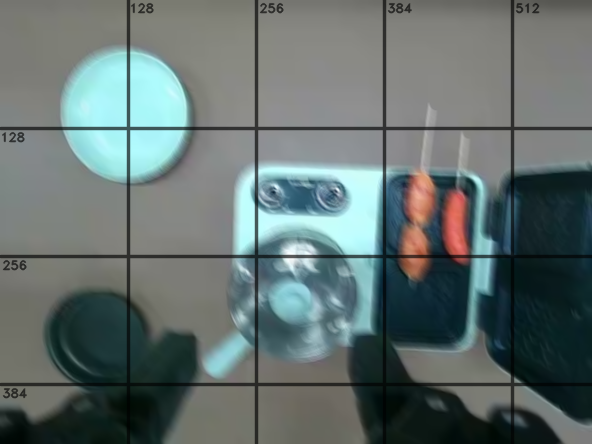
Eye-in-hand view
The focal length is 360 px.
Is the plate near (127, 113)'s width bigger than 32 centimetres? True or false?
False.
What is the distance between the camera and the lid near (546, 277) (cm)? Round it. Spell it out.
Forty centimetres.
